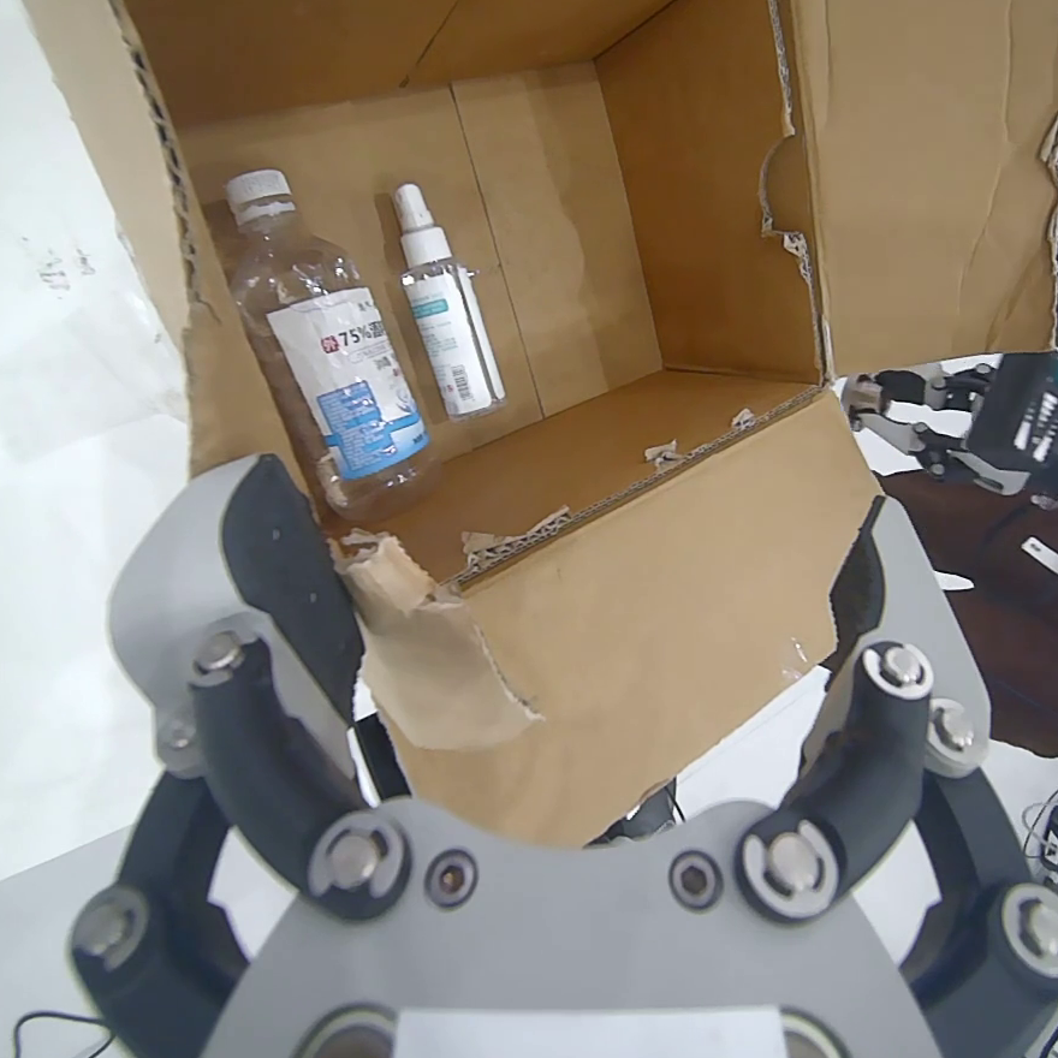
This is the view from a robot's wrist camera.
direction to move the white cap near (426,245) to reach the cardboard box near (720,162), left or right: right
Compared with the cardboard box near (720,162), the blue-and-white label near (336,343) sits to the left in the photo.
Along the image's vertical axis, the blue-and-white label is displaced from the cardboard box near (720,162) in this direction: down.
